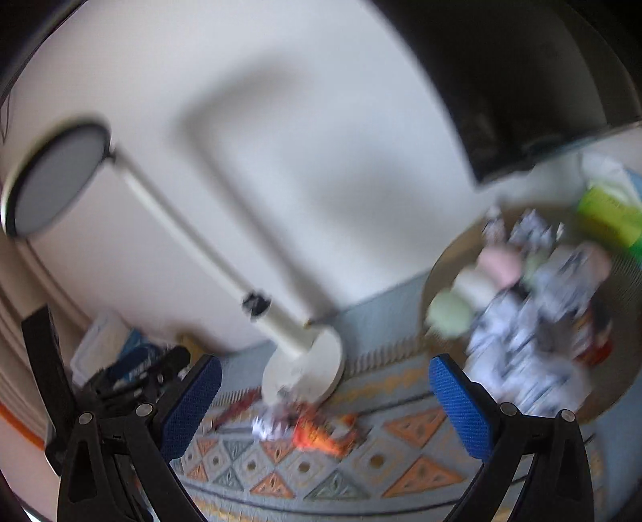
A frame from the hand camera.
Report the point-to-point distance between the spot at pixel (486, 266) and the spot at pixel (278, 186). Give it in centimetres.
26.6 cm
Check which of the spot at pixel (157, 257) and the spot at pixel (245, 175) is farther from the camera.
the spot at pixel (157, 257)
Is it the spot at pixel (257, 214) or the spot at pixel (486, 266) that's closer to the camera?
the spot at pixel (486, 266)
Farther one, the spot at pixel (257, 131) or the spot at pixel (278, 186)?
the spot at pixel (278, 186)
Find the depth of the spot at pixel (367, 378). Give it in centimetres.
29.2 cm
